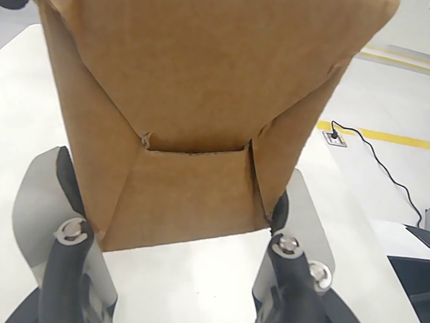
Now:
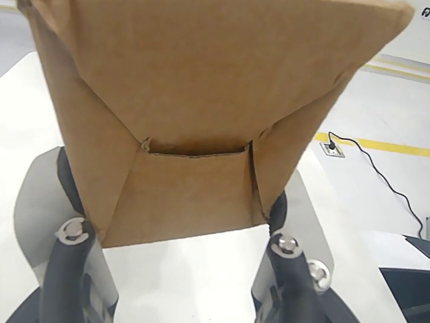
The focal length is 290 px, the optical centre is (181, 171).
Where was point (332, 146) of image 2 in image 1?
[334, 135]
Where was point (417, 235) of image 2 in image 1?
[417, 226]
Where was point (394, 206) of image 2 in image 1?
[394, 197]
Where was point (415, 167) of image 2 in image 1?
[416, 160]
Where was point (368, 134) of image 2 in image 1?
[370, 124]
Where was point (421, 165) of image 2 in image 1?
[423, 157]
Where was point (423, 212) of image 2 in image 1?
[422, 204]
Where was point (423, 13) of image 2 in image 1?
out of view
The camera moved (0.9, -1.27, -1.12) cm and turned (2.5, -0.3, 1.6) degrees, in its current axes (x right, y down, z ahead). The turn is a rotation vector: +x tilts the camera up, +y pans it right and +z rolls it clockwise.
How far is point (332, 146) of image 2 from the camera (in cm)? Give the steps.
Match in image 1: (334, 135)
Lens distortion: small
Without the rotation = (334, 135) rotated by (-2.5, 0.3, -1.6) degrees = (334, 143)
Shift in y = 143 - 146 = -3 px, too small to triangulate
Depth by eye ≈ 178.0 cm
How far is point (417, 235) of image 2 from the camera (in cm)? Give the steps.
Match in image 1: (417, 226)
Lens distortion: too large to triangulate
Depth by eye ≈ 130.7 cm
